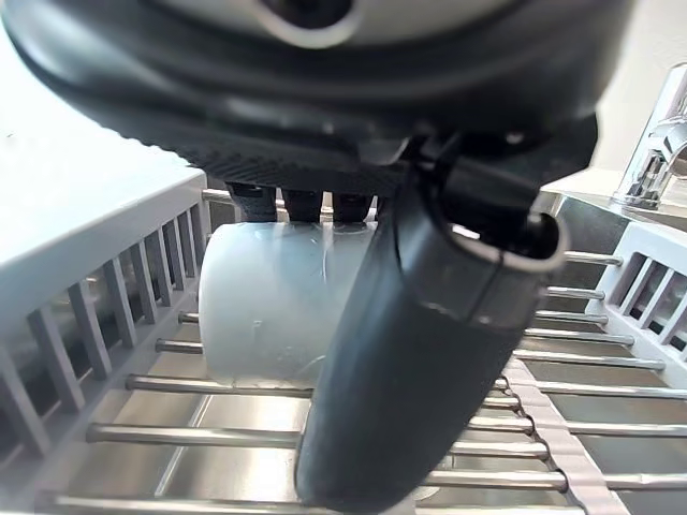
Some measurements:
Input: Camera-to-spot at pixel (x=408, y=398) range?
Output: 0.066 m
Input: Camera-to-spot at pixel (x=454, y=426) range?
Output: 0.069 m
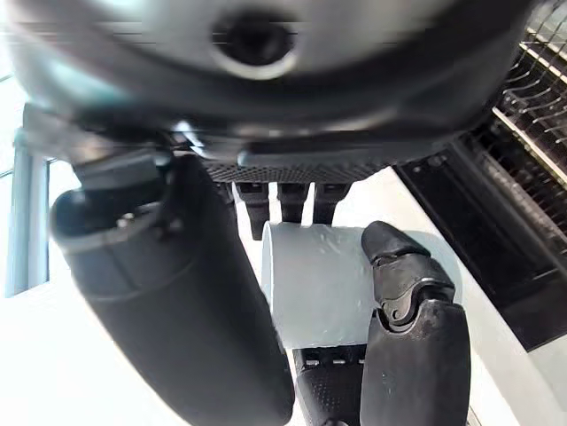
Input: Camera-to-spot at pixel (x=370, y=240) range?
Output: 0.116 m
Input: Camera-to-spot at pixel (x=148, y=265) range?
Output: 0.052 m
